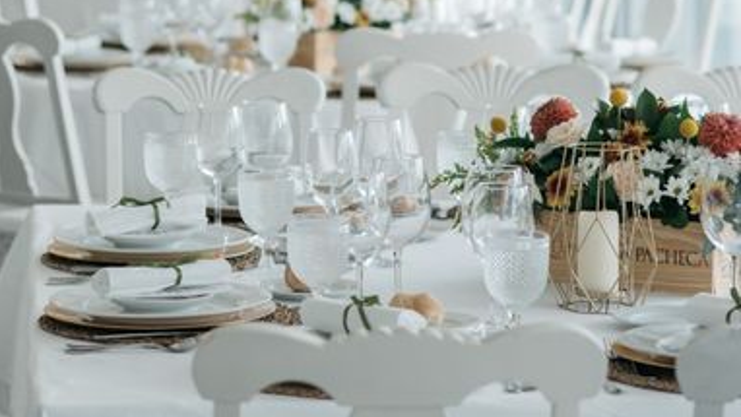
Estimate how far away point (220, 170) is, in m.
3.410
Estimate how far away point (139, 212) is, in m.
3.381
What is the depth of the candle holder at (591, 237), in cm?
300.4
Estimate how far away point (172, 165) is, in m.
3.305
